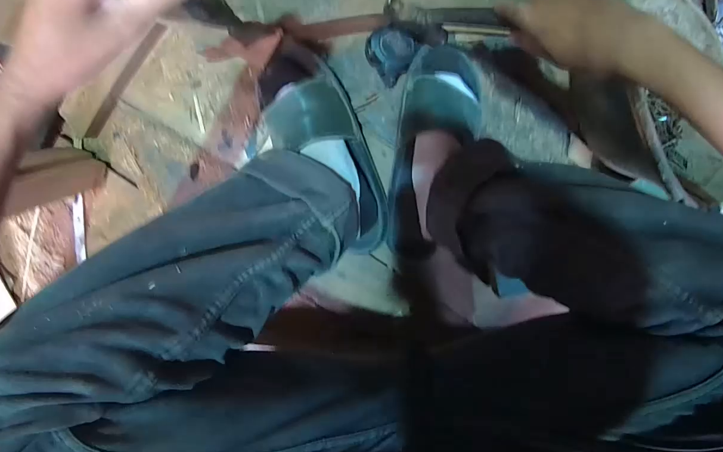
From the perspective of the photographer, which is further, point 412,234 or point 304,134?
point 412,234

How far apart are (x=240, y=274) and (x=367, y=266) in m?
0.27

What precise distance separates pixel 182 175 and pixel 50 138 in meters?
0.28

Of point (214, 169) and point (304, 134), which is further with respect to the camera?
point (214, 169)

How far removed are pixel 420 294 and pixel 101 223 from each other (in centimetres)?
52.5

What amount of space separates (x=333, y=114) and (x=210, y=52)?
0.17 meters

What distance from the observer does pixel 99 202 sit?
0.49 metres

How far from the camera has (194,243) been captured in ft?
0.88

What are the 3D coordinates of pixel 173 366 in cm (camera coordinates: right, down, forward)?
(-12.4, 9.6, 21.0)

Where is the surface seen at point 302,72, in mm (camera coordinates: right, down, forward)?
(-61, -177, 395)

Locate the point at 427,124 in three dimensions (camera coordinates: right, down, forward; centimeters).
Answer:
(8.1, -11.6, 41.3)

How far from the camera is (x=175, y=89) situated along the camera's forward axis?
464 millimetres

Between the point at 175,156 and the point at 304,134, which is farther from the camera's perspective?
the point at 175,156

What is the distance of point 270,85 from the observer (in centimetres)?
39.2

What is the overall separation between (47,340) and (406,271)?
44.1 centimetres

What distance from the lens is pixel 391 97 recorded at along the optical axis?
47.4 cm

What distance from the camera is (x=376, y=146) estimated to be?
1.612 ft

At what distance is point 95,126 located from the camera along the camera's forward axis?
1.487ft

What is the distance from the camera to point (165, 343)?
20.6 centimetres

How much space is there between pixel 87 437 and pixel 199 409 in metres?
0.09

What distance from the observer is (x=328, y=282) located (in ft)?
1.72
